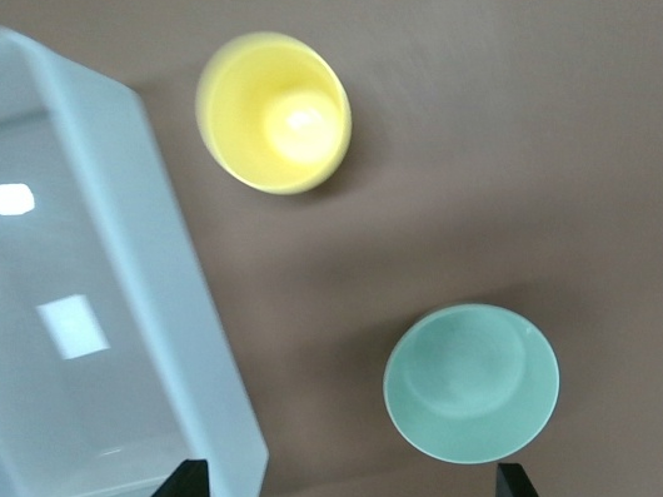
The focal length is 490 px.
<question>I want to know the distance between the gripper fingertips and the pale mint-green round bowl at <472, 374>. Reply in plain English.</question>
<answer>Straight-line range from the fingertips to the pale mint-green round bowl at <472, 374>: 23cm.</answer>
